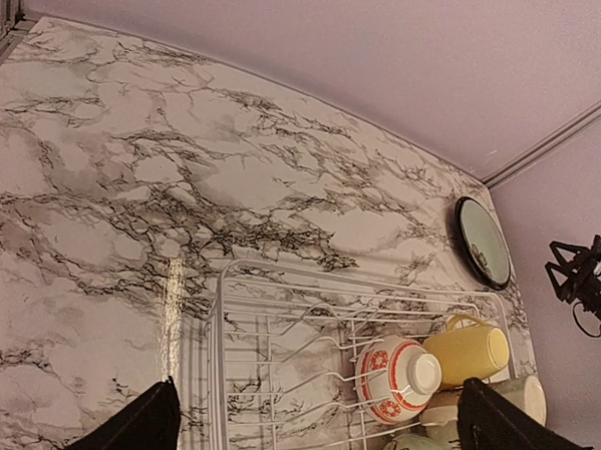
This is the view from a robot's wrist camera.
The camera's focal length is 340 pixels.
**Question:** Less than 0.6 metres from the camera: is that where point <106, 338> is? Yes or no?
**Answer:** yes

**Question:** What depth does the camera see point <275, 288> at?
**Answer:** approx. 0.382 metres

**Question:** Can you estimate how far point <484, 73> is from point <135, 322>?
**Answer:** approx. 0.715 metres

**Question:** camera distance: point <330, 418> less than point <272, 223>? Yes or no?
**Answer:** yes

